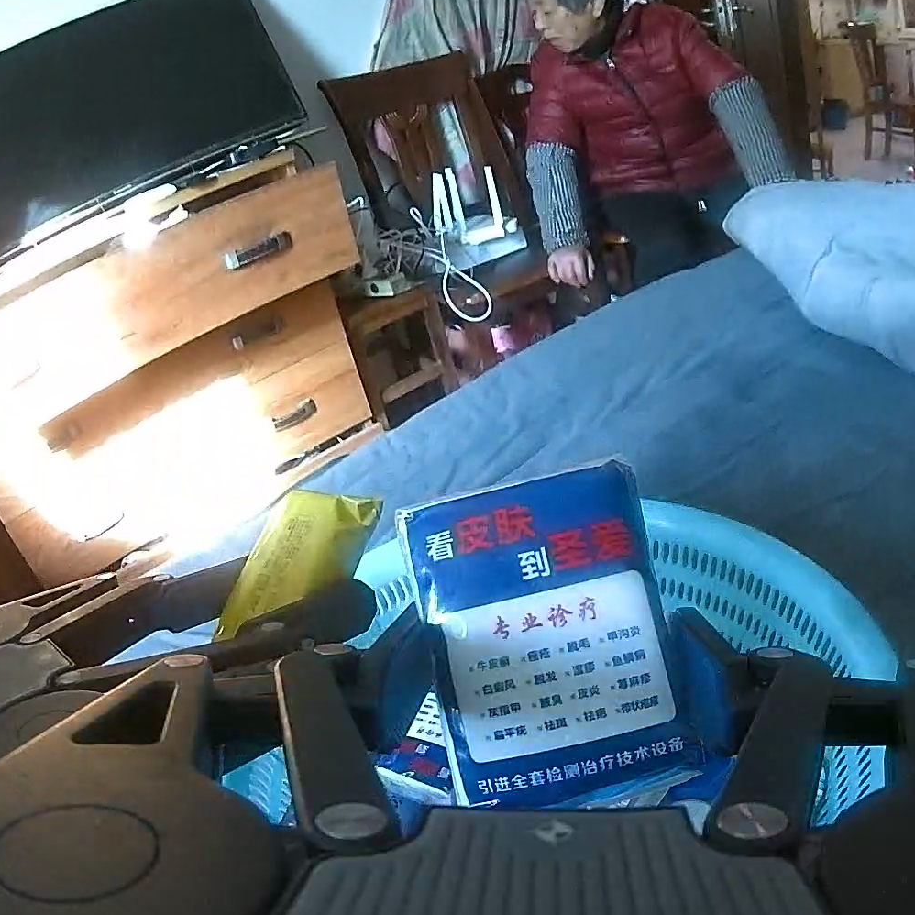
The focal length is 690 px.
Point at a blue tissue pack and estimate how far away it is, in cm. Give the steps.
Position in the image: (558, 645)
Endpoints: (512, 487), (581, 789)
Span in the image = sqrt((581 - 512)^2 + (789 - 487)^2) = 310 px
Actual span ≈ 6.1 cm
Distance from the camera = focal length * actual span / span in the image = 690 * 6.1 / 310 = 13.6 cm
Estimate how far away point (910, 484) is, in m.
0.569
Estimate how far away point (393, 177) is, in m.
1.633
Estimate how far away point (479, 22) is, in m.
1.632
